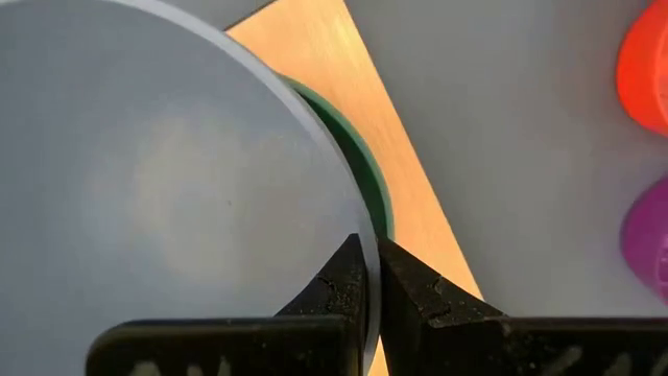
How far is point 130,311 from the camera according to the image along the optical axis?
0.444 feet

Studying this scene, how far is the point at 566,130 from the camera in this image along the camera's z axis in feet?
0.742

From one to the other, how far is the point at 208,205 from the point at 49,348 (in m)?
0.079

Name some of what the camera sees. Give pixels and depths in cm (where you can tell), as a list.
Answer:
- pale blue bowl [157,177]: 13.2 cm
- dark green bowl [365,168]

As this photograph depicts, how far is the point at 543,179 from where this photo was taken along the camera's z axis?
0.233m

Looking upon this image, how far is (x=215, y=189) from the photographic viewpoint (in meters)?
0.131

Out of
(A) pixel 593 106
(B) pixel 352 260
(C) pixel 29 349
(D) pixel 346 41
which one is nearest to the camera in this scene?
(B) pixel 352 260

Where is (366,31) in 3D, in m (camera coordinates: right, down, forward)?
(0.019, -0.103, 0.217)

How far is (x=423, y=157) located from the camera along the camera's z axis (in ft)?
0.766

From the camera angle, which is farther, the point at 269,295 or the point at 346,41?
the point at 346,41

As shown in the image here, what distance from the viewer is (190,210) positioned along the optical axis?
135mm

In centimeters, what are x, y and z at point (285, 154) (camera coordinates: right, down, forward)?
(-1.7, -1.3, 11.3)

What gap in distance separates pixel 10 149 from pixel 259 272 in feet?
0.315

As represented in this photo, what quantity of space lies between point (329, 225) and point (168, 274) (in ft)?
0.246

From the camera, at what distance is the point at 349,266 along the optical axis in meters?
0.080

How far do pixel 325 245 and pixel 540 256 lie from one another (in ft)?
0.664

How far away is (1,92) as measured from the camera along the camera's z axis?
0.350 feet

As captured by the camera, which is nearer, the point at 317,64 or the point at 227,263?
the point at 227,263
